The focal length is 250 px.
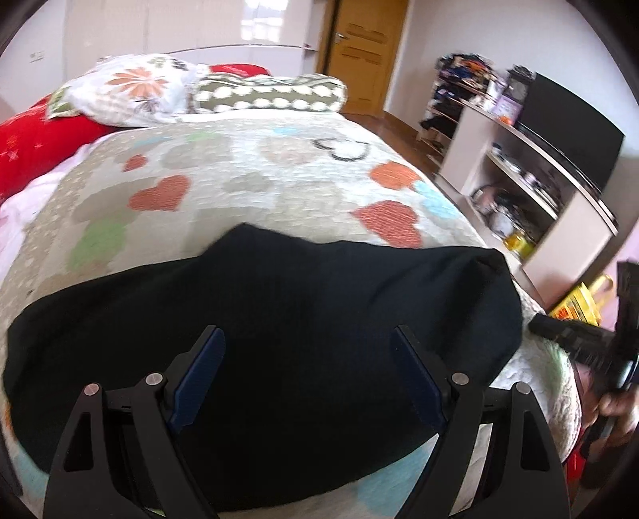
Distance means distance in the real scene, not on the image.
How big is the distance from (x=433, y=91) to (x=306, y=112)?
181.9cm

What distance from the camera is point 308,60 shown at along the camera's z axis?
6.367 ft

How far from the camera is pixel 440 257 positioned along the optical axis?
234mm

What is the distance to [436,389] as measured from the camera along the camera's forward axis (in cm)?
6.6

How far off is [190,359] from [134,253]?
0.620 ft

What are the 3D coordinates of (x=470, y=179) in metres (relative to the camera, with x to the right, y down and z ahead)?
(1.020, -0.516, 1.232)

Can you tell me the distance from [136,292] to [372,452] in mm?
199

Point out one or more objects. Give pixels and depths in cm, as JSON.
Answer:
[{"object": "heart-patterned quilted bedspread", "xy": [279, 171], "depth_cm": 33.3}, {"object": "heart-patterned quilt", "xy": [248, 175], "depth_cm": 32.0}]

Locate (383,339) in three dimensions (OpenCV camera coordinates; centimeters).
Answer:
(5.7, 5.8, 17.1)

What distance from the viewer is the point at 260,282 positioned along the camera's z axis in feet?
0.591

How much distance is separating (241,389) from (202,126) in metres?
0.513

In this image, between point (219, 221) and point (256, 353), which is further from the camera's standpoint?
point (219, 221)

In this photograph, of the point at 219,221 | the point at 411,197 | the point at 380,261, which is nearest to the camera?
the point at 380,261

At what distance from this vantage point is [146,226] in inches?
9.27

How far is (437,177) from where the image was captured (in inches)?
60.30

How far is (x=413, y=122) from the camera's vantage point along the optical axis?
2218mm

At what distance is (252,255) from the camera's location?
0.631ft

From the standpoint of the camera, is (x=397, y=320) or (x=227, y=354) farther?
(x=397, y=320)
